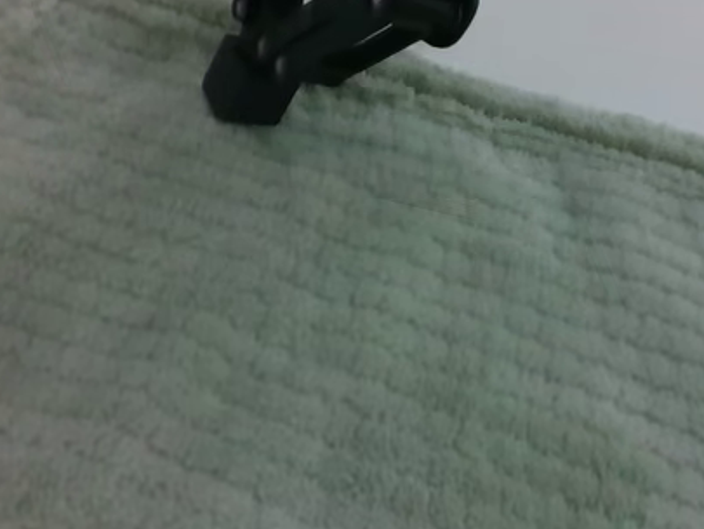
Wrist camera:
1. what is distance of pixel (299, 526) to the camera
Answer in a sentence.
Pixel (299, 526) appears at a camera distance of 215 millimetres.
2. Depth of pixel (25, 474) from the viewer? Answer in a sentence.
In this image, the depth of pixel (25, 474) is roughly 216 millimetres.
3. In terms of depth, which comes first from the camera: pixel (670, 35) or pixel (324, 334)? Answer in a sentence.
In the depth comparison of pixel (670, 35) and pixel (324, 334), the closer one is pixel (324, 334).
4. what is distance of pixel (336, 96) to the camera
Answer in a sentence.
The distance between the lens and pixel (336, 96) is 297 millimetres.
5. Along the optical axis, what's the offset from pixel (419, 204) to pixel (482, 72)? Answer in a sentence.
How much farther pixel (482, 72) is than pixel (419, 204) from the camera: 54 millimetres.
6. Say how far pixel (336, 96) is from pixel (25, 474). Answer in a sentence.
As the crow flies, pixel (336, 96) to pixel (25, 474) is 136 millimetres.
